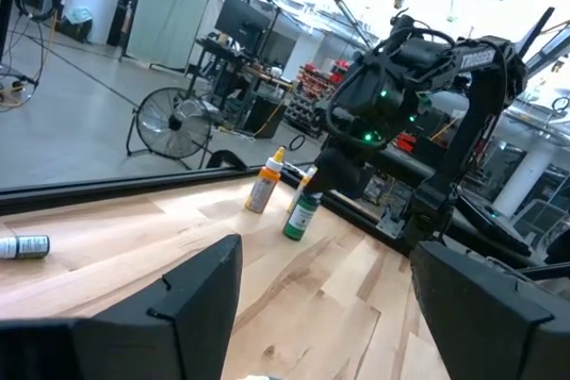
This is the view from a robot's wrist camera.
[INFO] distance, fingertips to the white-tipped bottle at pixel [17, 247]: 12.4 inches
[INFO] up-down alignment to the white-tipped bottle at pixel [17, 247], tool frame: 3.6 inches down
